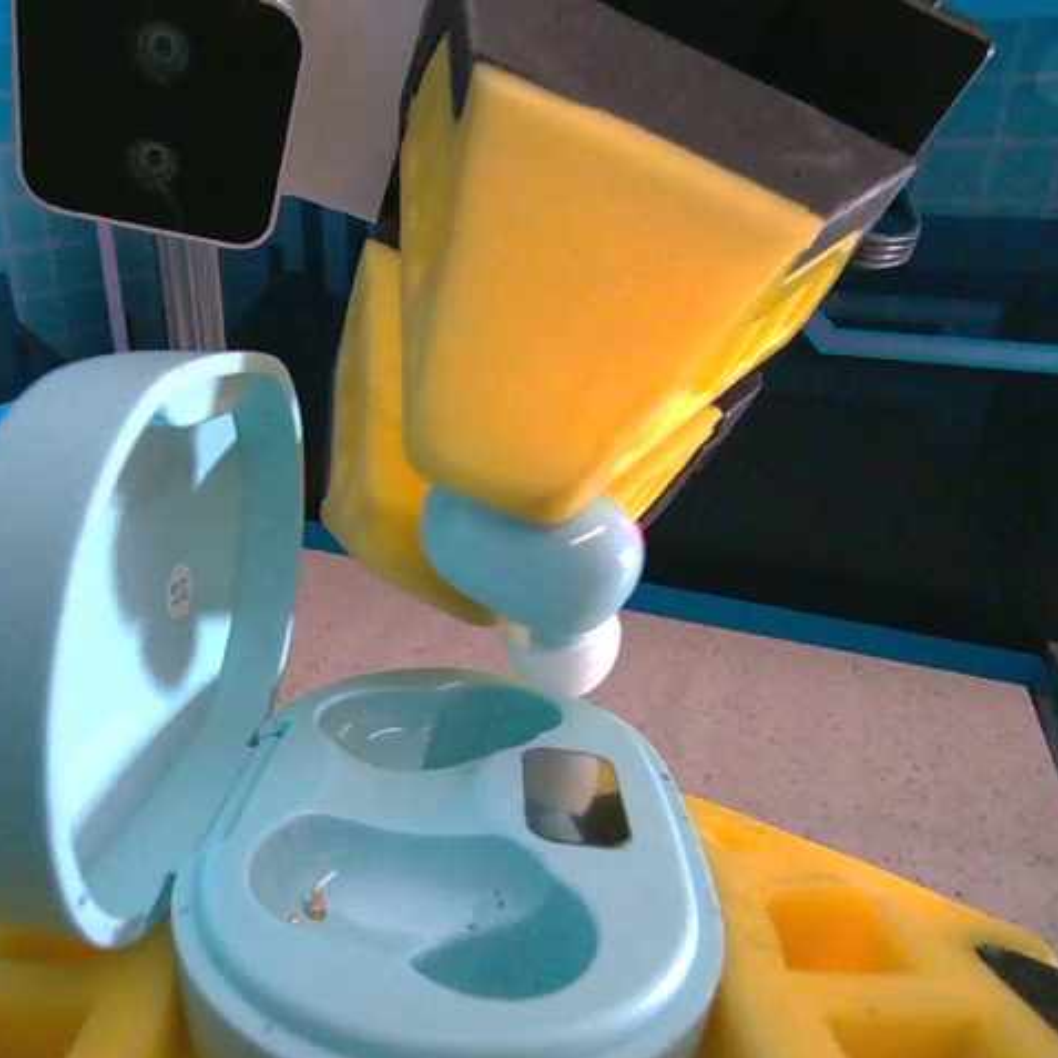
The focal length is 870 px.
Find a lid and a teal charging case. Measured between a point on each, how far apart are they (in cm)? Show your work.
Lid: pixel (109, 604), depth ≈ 7.0 cm
Teal charging case: pixel (429, 863), depth ≈ 6.3 cm
Gap across the image ≈ 3.2 cm
Depth gap = 7.0 − 6.3 = 0.7 cm
Total distance = √(gap across the image² + depth gap²) = √(3.2² + 0.7²) = 3.3 cm
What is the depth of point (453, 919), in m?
0.061
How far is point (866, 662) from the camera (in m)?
0.606
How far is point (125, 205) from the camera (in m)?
0.144
